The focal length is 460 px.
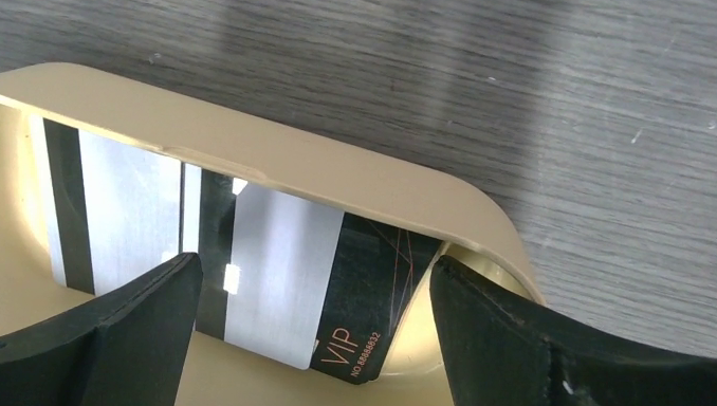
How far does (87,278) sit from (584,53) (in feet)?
0.600

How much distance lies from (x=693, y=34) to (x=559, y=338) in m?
0.088

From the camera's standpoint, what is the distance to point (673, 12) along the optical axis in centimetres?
11.7

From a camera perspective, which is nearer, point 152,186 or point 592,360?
point 592,360

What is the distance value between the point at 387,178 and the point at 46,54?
11.9cm

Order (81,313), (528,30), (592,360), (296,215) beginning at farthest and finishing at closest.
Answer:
(296,215), (528,30), (81,313), (592,360)

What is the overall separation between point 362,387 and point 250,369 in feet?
0.140

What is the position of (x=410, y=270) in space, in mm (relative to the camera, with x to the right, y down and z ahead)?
(16, 21, 146)

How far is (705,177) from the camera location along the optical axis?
13.4 centimetres

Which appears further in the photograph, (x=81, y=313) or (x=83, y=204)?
(x=83, y=204)

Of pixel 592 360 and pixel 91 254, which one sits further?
pixel 91 254

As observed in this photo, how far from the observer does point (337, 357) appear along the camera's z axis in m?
0.168

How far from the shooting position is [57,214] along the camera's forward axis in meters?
0.156

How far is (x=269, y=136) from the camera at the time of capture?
12.3 cm

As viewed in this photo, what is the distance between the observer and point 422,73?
130 mm

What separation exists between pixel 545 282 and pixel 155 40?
147mm

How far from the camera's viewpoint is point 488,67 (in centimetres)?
12.8

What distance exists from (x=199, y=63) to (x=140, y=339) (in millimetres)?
83

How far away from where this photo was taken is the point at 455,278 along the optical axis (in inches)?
4.97

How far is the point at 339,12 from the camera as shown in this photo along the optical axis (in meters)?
0.125

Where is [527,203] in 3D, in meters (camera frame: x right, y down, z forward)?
(0.051, 0.000, 0.144)

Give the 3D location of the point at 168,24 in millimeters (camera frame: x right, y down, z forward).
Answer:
(-57, -53, 132)

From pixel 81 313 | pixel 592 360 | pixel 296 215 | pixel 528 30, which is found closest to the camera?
pixel 592 360
